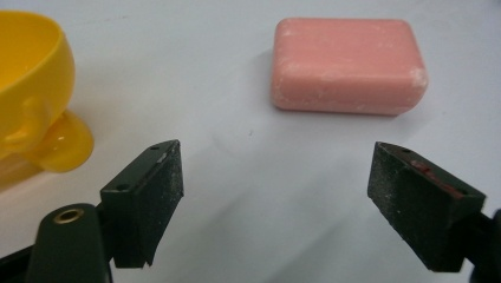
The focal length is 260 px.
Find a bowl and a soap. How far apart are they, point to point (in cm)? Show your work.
Bowl: at (37, 89), depth ≈ 9.8 cm
Soap: at (347, 65), depth ≈ 12.5 cm
Offset across the image ≈ 13.1 cm
Depth offset = 12.5 − 9.8 = 2.7 cm
Straight-line distance = √(offset across the image² + depth offset²) = √(13.1² + 2.7²) = 13.4 cm
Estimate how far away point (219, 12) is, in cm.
20.3
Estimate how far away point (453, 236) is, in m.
0.06
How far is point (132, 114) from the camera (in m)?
0.15
